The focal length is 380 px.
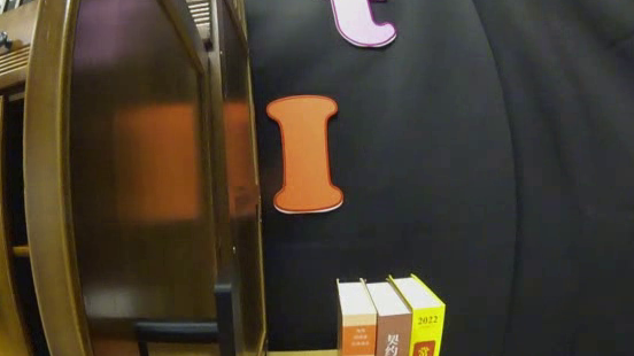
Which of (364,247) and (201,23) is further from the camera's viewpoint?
(364,247)

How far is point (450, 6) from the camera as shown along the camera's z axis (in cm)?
94.9

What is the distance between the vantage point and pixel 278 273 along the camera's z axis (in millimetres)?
905

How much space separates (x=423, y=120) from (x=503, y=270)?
49.9cm

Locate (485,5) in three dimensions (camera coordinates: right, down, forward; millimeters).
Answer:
(550, -596, 933)

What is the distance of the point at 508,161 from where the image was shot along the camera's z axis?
90.6 centimetres

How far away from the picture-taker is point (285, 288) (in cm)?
90.2

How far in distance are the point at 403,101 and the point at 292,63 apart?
1.021ft

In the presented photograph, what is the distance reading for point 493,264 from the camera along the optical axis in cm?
88.7

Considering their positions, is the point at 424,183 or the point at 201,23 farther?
the point at 424,183

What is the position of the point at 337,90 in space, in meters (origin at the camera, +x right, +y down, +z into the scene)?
(0.059, -0.258, 0.935)

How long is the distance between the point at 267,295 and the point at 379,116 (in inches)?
23.52

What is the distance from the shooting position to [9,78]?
348 millimetres

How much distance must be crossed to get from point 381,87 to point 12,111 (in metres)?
0.828

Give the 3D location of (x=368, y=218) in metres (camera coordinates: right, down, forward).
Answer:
(0.131, 0.114, 0.914)

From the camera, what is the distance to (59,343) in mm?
87

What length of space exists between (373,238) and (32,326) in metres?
0.772

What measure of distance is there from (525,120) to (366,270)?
0.623m

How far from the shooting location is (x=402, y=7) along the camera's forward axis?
95.2 centimetres

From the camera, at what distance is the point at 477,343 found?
86.7cm

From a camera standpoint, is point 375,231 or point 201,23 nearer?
point 201,23
